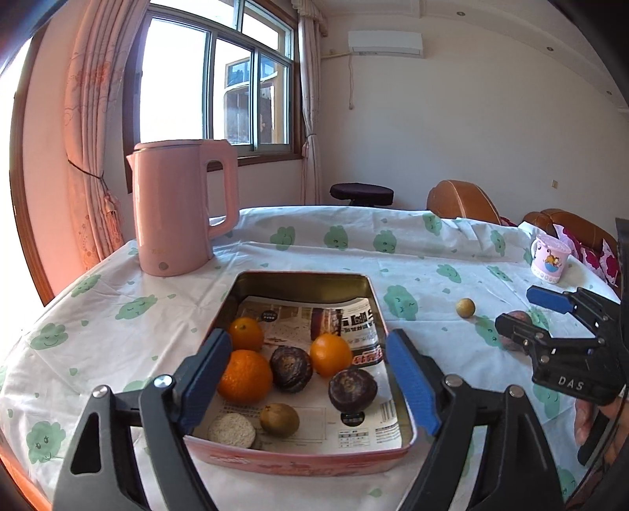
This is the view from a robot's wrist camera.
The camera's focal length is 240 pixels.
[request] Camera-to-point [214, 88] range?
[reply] 1.146 m
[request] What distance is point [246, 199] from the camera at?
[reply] 1.622 m
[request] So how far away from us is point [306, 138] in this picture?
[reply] 2.150 m
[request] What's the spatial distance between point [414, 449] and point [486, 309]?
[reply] 0.237 m
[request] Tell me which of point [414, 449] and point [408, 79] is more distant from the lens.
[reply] point [408, 79]
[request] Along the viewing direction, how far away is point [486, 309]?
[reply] 0.268 m
